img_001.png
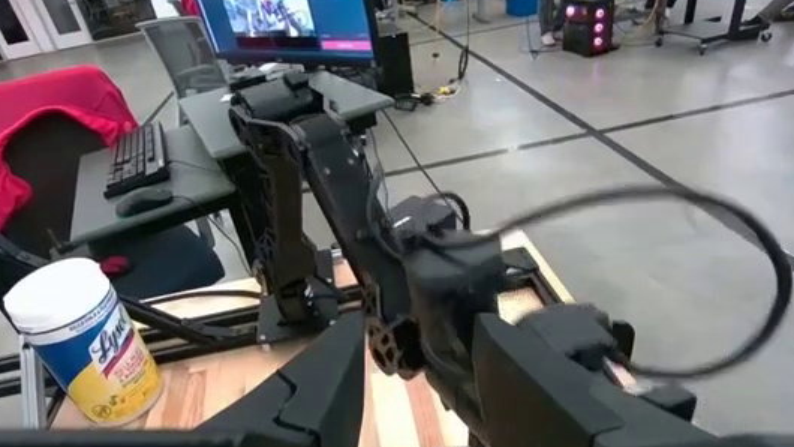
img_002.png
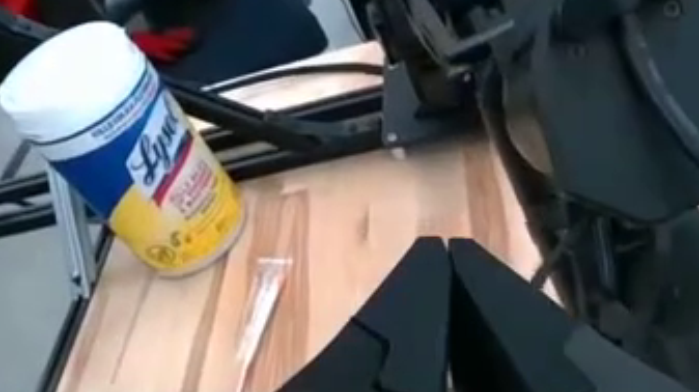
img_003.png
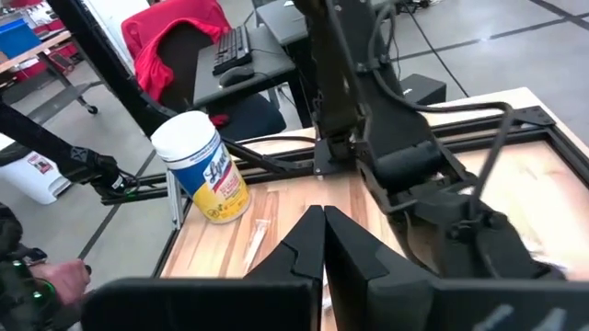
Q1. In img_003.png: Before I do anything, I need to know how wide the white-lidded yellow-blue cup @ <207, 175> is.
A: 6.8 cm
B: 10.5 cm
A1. B

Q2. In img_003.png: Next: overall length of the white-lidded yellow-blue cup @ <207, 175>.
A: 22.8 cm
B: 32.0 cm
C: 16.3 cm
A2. A

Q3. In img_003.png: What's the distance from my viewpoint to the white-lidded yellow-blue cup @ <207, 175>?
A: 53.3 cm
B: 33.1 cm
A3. A

